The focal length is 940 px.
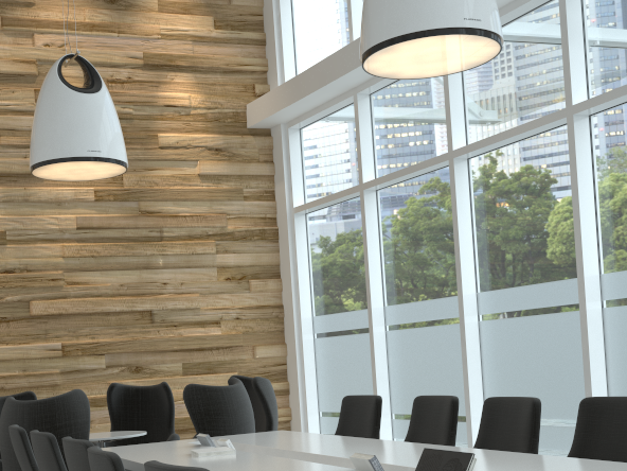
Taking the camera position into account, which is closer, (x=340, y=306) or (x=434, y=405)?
(x=434, y=405)

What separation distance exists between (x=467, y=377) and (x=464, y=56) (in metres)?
3.97

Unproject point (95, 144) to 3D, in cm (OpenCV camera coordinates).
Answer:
(-188, -78, 816)

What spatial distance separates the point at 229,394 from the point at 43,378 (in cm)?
431

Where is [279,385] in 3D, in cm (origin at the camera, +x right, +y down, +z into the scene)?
(-44, 193, 1202)

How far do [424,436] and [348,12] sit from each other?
6.37 meters

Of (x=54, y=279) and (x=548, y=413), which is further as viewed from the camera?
(x=54, y=279)

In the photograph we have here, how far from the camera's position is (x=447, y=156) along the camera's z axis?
378 inches

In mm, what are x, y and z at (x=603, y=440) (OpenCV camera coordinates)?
(1453, 1029, 4747)

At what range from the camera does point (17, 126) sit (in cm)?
1112

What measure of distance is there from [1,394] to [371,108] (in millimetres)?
5382

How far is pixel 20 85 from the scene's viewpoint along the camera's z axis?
37.0ft

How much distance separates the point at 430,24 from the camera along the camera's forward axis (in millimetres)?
5736

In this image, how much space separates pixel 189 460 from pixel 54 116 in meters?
4.12

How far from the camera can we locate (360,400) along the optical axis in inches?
270

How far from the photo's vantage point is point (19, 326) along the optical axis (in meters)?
10.8

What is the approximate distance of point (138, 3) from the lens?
1204cm

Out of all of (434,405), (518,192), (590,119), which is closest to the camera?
(434,405)

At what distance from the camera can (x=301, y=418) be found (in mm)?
11843

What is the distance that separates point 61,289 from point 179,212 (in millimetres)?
1782

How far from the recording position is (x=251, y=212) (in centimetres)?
1224

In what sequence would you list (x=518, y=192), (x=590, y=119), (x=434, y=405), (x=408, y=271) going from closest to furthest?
1. (x=434, y=405)
2. (x=590, y=119)
3. (x=518, y=192)
4. (x=408, y=271)
